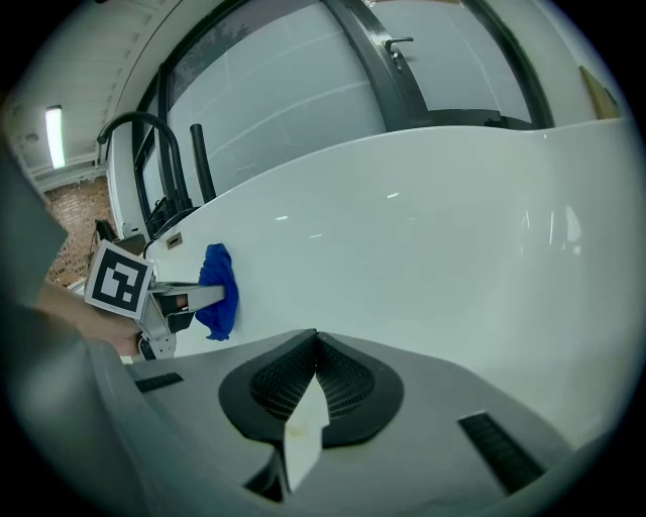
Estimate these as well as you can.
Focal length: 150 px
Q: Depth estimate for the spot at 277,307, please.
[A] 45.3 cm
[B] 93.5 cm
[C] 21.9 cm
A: C
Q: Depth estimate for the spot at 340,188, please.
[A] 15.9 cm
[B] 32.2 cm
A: A
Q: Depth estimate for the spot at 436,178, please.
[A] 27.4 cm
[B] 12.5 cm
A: B
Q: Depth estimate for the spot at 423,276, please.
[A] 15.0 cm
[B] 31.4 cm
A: A
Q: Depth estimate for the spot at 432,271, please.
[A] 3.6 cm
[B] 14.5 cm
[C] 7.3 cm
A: B
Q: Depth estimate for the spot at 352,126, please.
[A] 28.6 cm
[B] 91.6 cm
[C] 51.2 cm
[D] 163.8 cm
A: C
